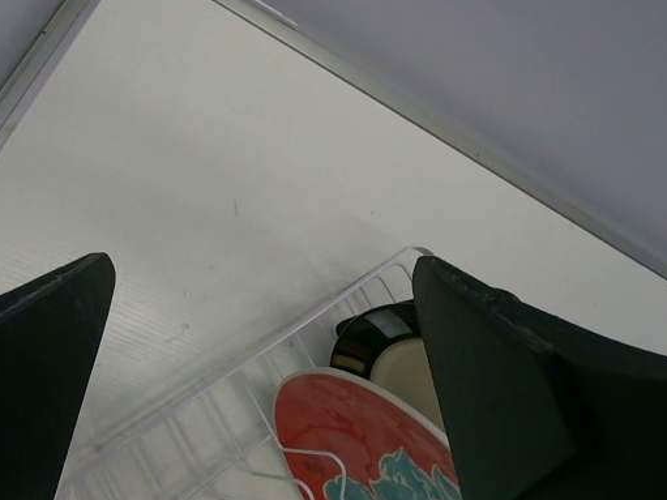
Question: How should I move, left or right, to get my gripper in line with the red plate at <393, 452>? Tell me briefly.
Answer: Confirmed: right.

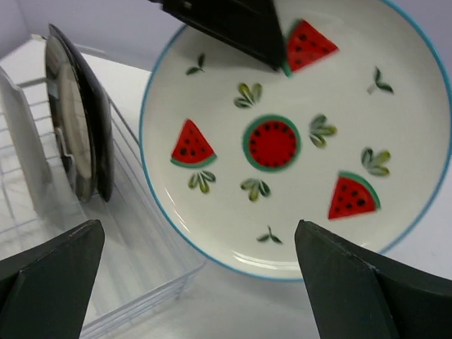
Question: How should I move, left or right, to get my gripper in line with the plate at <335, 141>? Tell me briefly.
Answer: Confirmed: right.

